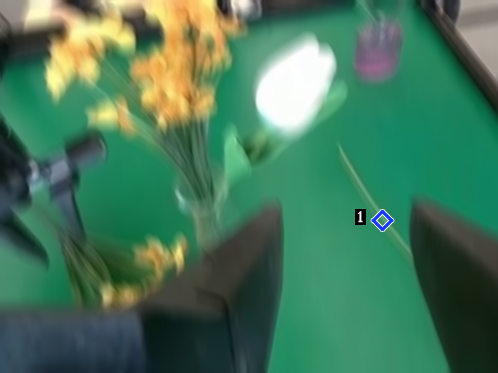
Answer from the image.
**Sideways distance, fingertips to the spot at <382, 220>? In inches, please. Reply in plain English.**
3.3in to the right to line up with the spot at <382, 220>.

